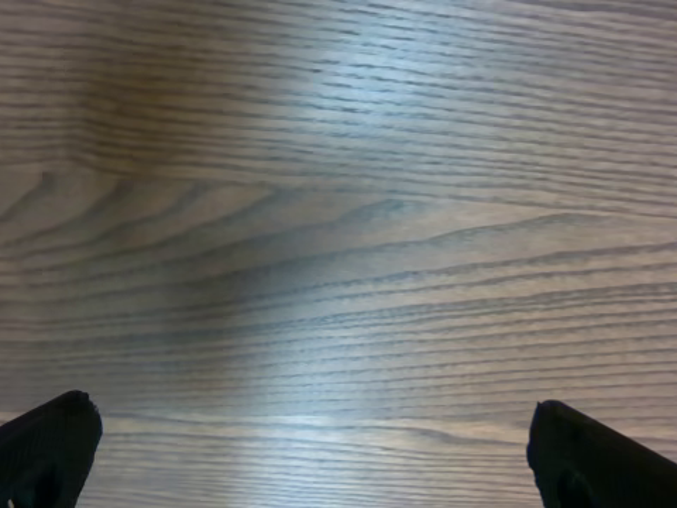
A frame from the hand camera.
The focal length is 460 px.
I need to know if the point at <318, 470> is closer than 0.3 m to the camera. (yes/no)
Yes
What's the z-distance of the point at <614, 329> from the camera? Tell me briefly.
The point at <614, 329> is at a depth of 0.242 m.
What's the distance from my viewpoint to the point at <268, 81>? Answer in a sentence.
Relative to the camera, the point at <268, 81> sits at a depth of 0.179 m.
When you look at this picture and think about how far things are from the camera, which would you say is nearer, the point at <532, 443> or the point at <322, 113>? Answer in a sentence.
Of the point at <532, 443> and the point at <322, 113>, the camera is closer to the point at <532, 443>.
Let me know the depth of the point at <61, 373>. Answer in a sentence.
From the lens, the point at <61, 373> is about 0.213 m away.
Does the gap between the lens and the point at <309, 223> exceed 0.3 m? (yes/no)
No
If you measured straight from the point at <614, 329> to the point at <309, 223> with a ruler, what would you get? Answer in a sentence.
The distance of the point at <614, 329> from the point at <309, 223> is about 0.168 m.
